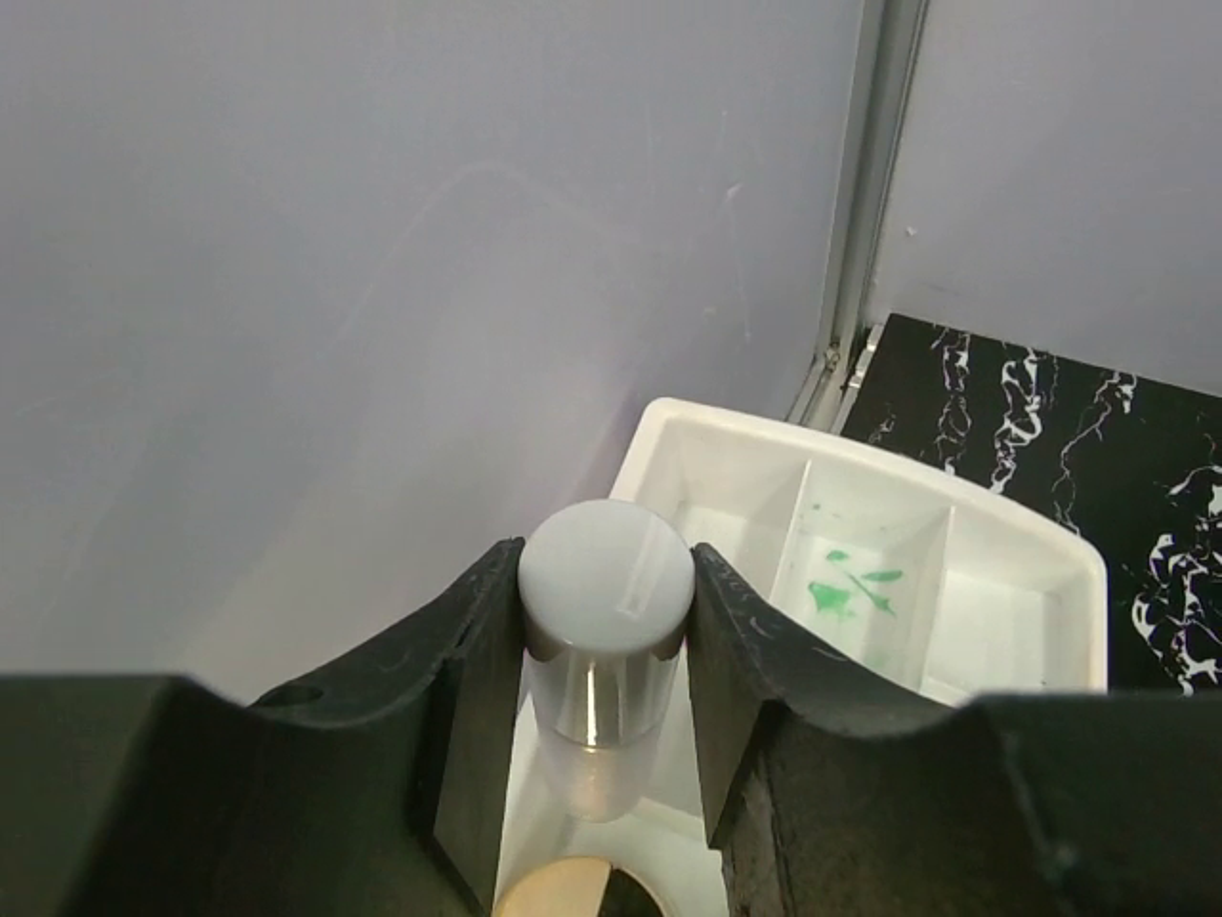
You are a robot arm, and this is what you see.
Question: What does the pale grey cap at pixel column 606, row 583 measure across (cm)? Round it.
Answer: 3 centimeters

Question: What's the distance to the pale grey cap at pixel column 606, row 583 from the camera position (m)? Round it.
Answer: 0.13 meters

